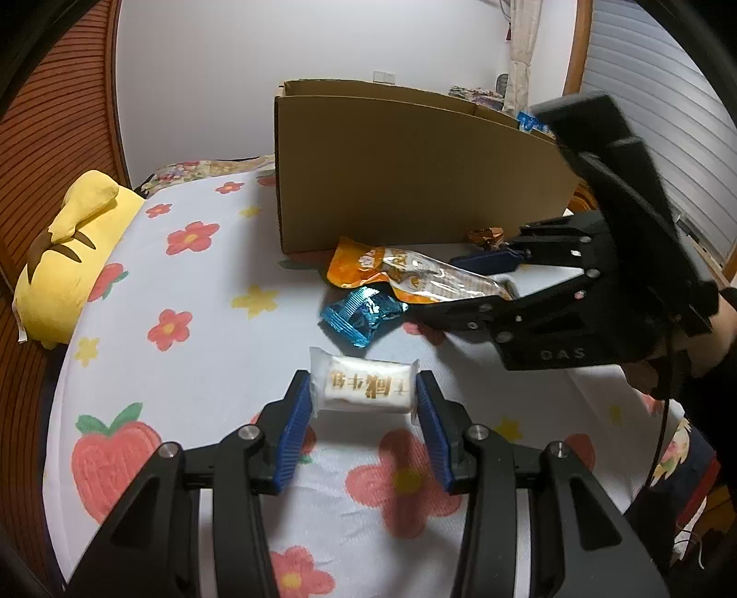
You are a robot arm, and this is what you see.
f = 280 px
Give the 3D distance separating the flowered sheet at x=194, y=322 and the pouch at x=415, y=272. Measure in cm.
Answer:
Around 15.0 centimeters, point to point.
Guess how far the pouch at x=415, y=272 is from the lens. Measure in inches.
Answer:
I'd say 7.3 inches.
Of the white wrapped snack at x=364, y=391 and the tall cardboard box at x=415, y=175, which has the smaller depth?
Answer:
Looks like the white wrapped snack.
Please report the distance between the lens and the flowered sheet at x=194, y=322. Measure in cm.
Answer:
Depth: 16.0 centimeters.
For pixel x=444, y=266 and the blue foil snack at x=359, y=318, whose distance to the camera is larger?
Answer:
It would be pixel x=444, y=266.
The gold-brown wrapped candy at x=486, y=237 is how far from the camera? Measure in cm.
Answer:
It's 23.8 centimeters away.
